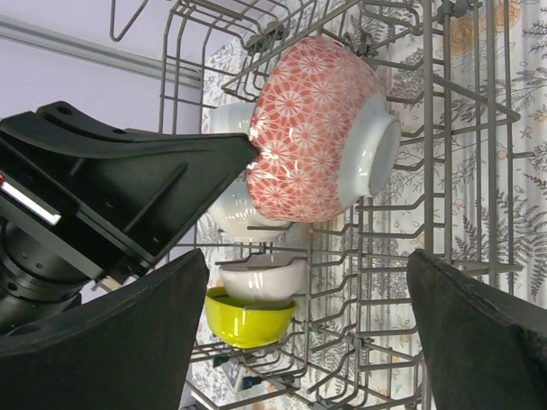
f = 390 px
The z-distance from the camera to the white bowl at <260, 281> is 17.0 in.
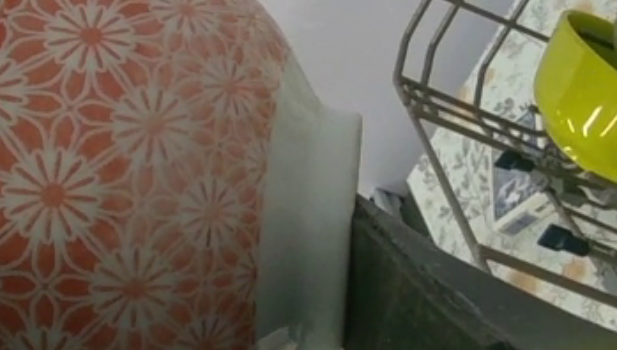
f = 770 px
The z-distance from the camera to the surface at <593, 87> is 14.8 in.
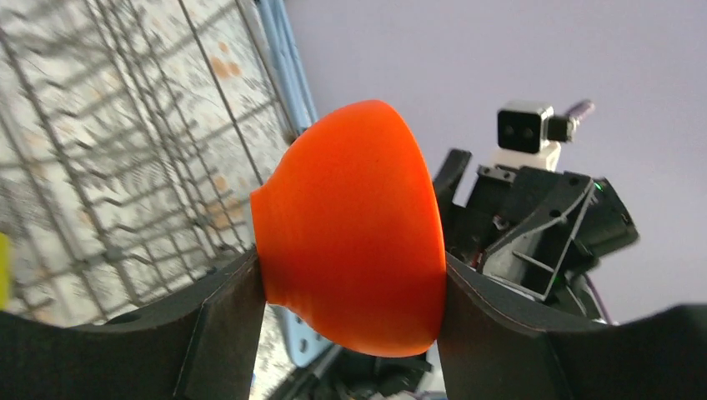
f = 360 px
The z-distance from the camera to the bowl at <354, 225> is 4.6 in.
